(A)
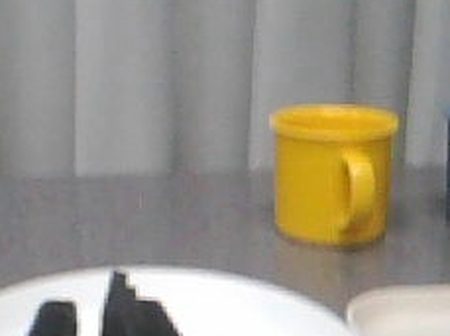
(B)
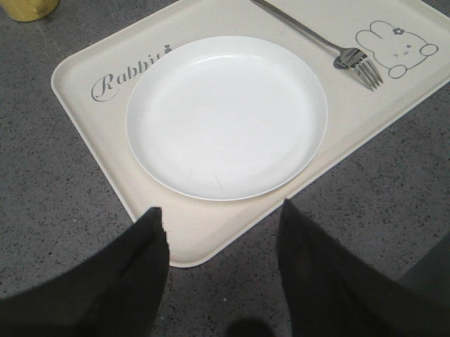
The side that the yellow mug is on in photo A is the right.
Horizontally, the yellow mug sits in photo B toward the left.
